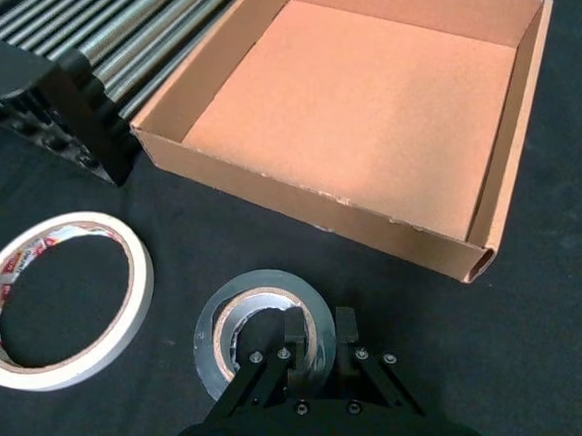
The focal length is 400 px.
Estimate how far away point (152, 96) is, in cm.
25.8
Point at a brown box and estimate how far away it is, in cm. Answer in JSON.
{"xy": [356, 96], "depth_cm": 28.0}
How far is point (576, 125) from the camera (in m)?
0.25
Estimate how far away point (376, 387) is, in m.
0.14
